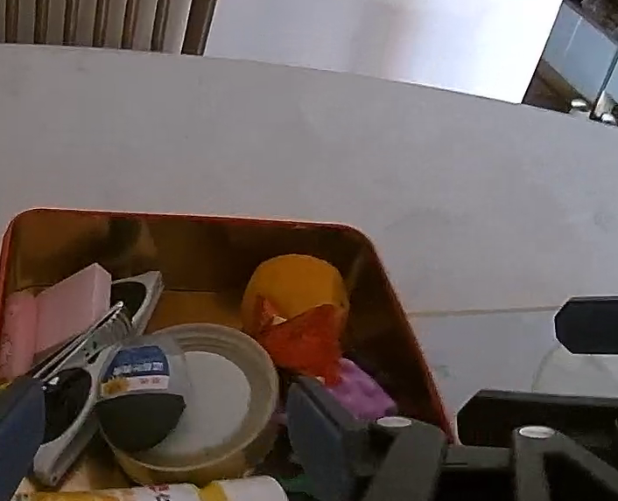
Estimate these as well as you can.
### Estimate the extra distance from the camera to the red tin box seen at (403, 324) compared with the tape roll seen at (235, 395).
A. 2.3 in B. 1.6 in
B

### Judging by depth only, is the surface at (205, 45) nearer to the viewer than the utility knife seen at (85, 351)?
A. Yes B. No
B

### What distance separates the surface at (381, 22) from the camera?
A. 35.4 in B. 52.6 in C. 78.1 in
B

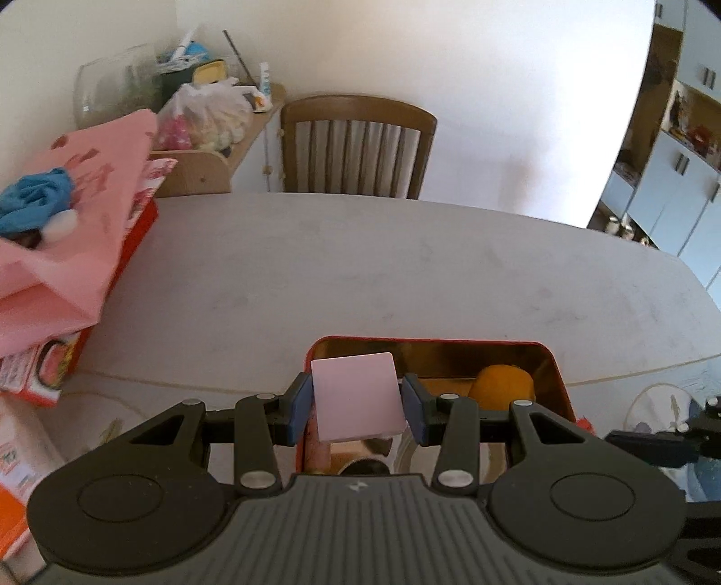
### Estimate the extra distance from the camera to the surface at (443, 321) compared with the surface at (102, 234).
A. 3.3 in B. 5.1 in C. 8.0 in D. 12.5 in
B

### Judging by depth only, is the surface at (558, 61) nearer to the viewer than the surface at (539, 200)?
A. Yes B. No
A

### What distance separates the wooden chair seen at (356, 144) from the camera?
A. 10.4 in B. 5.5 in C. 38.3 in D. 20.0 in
C

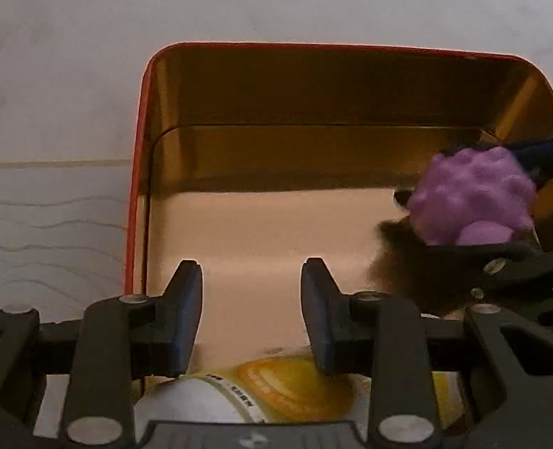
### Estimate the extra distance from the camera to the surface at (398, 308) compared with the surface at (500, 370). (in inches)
1.0 in

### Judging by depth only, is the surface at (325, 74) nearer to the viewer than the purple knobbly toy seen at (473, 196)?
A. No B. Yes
A

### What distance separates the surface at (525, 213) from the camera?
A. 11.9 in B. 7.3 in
B

